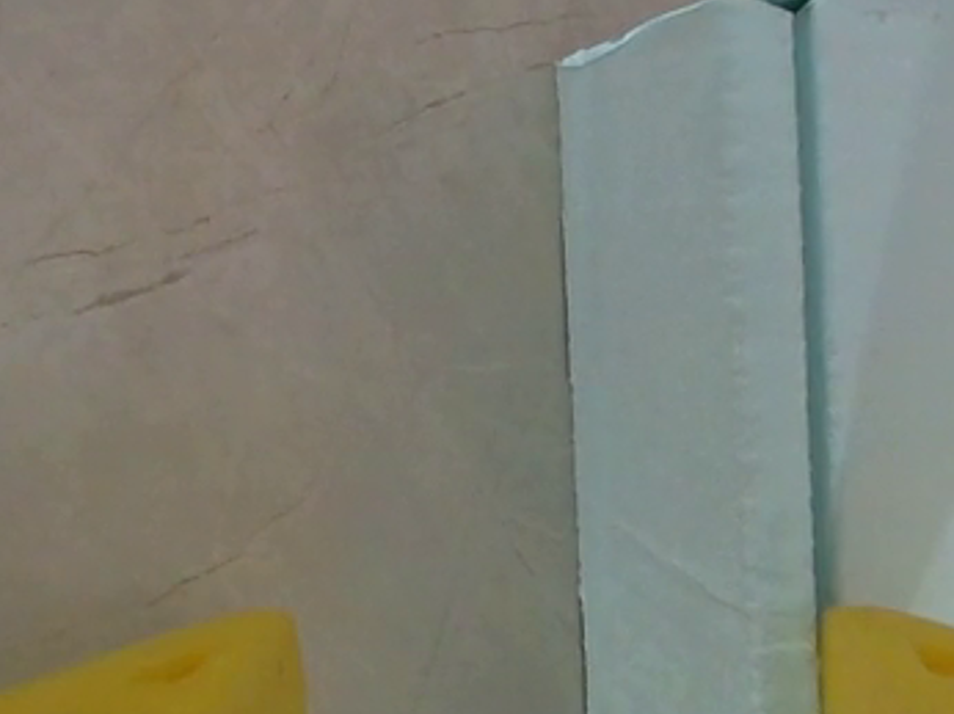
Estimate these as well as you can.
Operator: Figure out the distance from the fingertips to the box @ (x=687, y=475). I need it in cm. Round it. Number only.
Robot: 2
